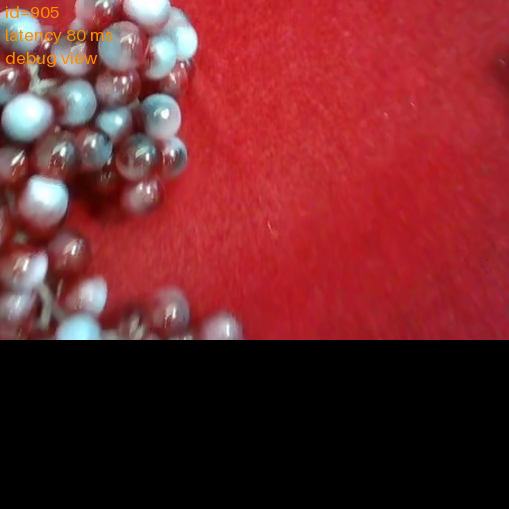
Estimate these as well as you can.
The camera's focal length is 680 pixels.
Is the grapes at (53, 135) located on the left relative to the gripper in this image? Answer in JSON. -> {"result": true}
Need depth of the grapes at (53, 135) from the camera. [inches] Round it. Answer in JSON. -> {"result_in": 10}
